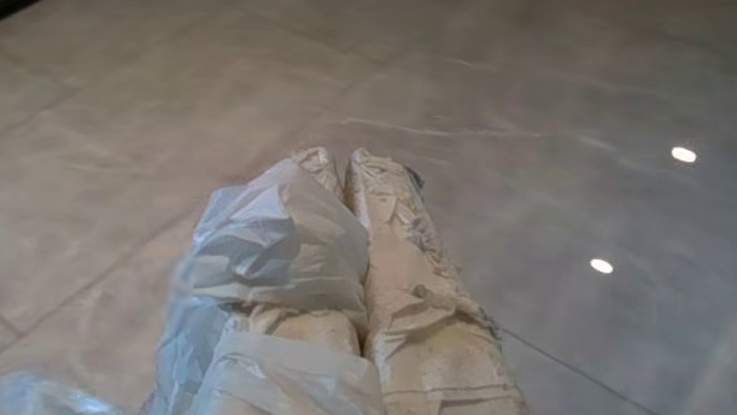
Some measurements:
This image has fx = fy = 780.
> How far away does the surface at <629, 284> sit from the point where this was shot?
~1.09 metres
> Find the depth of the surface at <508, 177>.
~1.25 metres
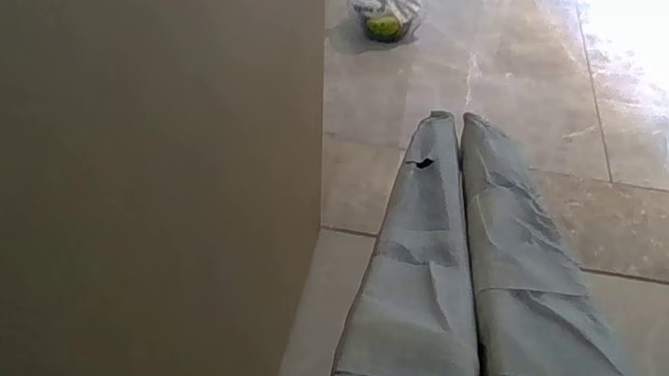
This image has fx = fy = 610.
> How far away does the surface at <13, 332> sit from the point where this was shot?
~0.26 metres
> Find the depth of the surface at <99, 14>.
~0.28 metres
